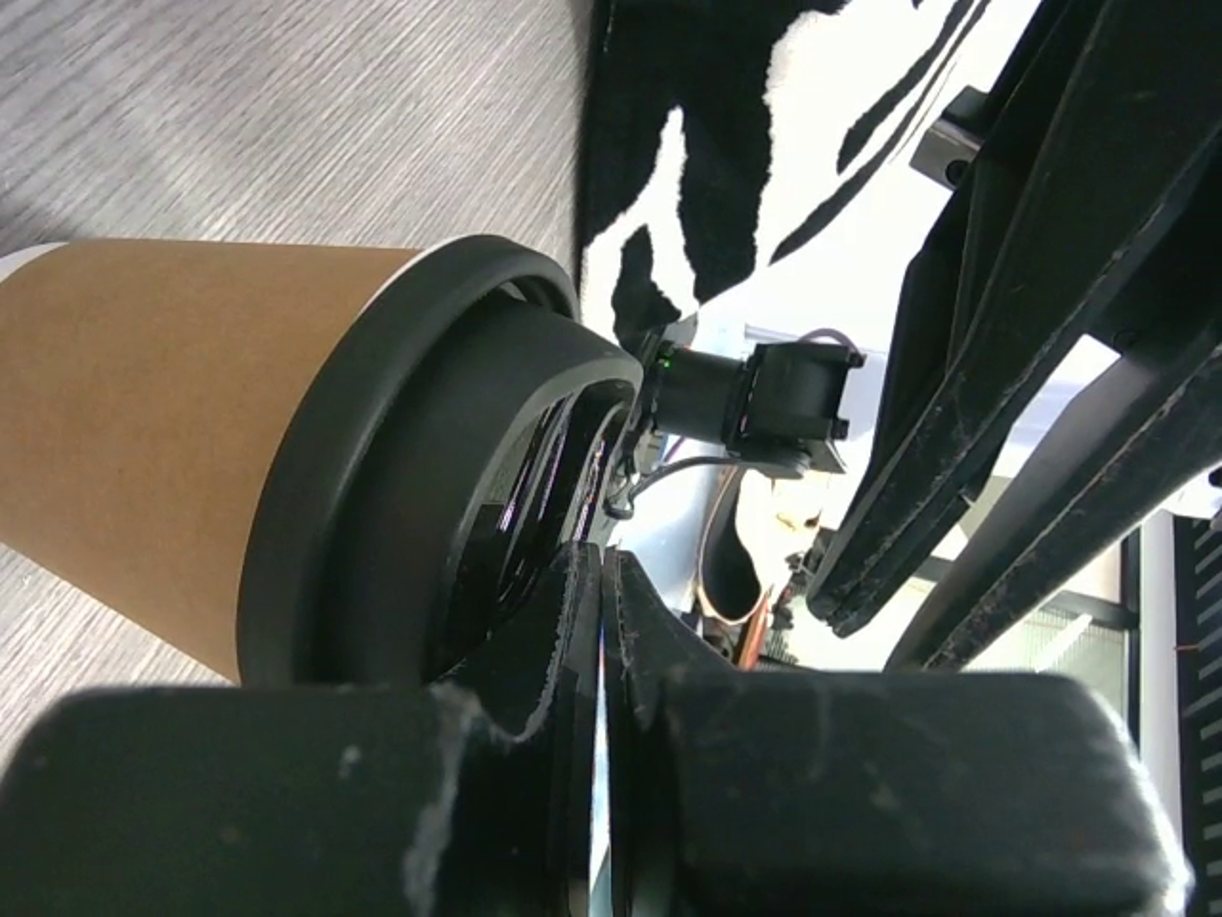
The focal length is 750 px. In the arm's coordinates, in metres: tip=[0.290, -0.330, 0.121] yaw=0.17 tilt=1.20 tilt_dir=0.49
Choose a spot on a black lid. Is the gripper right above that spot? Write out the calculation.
Black lid: pixel (382, 478)
Going straight down, the gripper lands at: (185, 445)
Gap right in the picture ≈ -0.044 m, after correcting for the viewing angle (in raw pixels, the point is right of the landing spot)
Gap up in the picture ≈ 0.042 m, after correcting for the viewing angle (in raw pixels, the point is below the landing spot)
Picture right, in the arm's axes = (cos(yaw), sin(yaw)) = (cos(0.17), sin(0.17)) = (0.986, 0.169)
Picture up, in the arm's axes = (-sin(yaw), cos(yaw)) = (-0.169, 0.986)
Move = gap right · picture right + gap up · picture up = -0.044 · (0.986, 0.169) + 0.042 · (-0.169, 0.986) = (-0.050, 0.034) m
Goal = tip + move = (0.290, -0.330) + (-0.050, 0.034) = (0.240, -0.296) m
Length of the move = √((-0.050)² + 0.034²) = 0.060 m
Lined up (within 0.02 m)? 0.060 ≥ 0.02, so no
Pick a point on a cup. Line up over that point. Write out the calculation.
Cup: pixel (174, 442)
Going straight down, the gripper lands at: (185, 445)
Gap right in the picture ≈ -0.046 m
Gap up in the picture ≈ 0.042 m
Picture right, in the arm's axes = (cos(yaw), sin(yaw)) = (cos(0.17), sin(0.17)) = (0.986, 0.169)
Picture up, in the arm's axes = (-sin(yaw), cos(yaw)) = (-0.169, 0.986)
Move = gap right · picture right + gap up · picture up = -0.046 · (0.986, 0.169) + 0.042 · (-0.169, 0.986) = (-0.052, 0.034) m
Goal = tip + move = (0.290, -0.330) + (-0.052, 0.034) = (0.238, -0.296) m
Length of the move = √((-0.052)² + 0.034²) = 0.062 m
Already lined up (within 0.02 m)? 0.062 ≥ 0.02, so no
